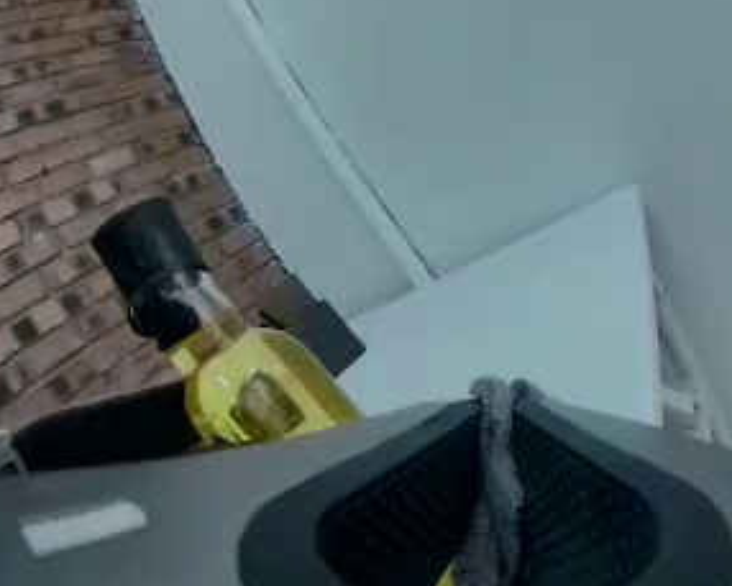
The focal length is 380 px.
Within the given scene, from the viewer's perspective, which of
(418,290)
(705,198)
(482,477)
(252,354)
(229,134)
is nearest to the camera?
(482,477)

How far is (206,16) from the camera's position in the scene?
29.38 inches

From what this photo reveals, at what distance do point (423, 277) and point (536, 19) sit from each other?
479 millimetres

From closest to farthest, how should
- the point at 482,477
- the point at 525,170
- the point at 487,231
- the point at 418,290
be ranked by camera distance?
the point at 482,477 < the point at 525,170 < the point at 487,231 < the point at 418,290

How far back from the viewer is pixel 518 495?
0.333 ft

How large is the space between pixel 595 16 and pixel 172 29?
97.5cm

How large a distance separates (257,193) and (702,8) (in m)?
0.93

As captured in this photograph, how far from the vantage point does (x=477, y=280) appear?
1.718 ft

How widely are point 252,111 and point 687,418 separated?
0.92m

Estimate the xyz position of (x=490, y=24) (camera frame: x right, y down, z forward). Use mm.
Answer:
(142, -351, 412)

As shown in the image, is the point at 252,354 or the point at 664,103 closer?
the point at 252,354

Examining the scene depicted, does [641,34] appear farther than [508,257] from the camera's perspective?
No

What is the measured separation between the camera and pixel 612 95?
1.187 feet

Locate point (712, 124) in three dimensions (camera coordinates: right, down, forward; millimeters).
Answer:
(395, -190, 298)

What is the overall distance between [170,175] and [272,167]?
0.27 meters

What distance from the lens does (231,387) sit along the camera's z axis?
133 mm

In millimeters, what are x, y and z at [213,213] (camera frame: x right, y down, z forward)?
(-371, -178, 954)

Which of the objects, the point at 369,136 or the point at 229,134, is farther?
the point at 229,134

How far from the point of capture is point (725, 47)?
0.24 m

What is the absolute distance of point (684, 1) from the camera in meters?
0.25

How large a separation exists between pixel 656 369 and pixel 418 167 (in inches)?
20.21

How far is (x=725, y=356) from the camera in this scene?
0.44 meters

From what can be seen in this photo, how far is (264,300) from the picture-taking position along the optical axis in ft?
2.05
